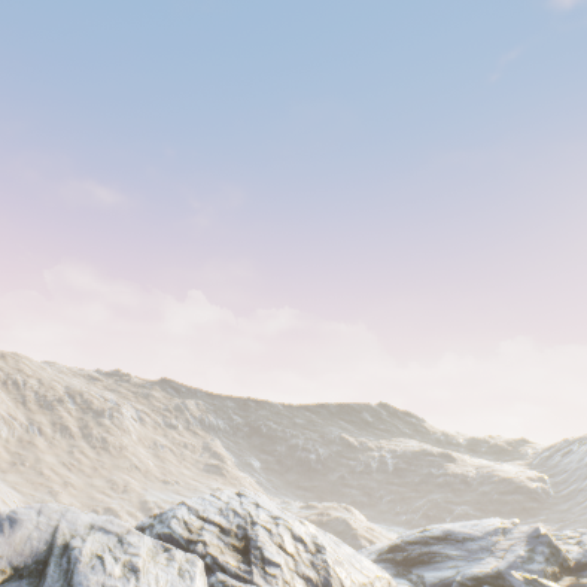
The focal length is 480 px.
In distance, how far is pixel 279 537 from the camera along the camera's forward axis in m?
27.7

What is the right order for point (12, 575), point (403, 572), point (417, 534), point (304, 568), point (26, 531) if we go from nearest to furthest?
1. point (12, 575)
2. point (26, 531)
3. point (304, 568)
4. point (403, 572)
5. point (417, 534)

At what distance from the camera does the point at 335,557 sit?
28.3 meters

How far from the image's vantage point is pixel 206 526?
86.6 feet

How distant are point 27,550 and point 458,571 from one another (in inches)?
1052

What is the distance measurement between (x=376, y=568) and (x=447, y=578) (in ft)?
13.9

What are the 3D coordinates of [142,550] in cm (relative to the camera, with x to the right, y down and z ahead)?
(-616, 975, 1979)

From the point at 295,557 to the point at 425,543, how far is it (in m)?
16.7

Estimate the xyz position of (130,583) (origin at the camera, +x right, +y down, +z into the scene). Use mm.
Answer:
(-5899, 9795, 17730)

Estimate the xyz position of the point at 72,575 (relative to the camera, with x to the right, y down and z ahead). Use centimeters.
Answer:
(-773, 936, 1708)

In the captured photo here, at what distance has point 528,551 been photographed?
3520 cm

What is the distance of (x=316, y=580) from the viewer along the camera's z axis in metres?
25.6

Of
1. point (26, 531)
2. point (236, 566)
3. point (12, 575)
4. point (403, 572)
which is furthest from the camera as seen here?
point (403, 572)

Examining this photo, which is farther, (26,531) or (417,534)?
(417,534)

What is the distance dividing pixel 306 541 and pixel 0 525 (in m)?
16.1

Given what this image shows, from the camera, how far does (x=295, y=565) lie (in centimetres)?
2616

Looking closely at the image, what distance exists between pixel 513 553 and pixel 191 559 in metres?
23.2

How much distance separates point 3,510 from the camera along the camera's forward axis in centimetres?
1918

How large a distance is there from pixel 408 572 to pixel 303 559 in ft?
45.9

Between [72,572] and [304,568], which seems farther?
[304,568]

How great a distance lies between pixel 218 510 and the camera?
1132 inches

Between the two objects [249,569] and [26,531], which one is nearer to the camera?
[26,531]

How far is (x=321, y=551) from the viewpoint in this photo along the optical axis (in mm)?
28220
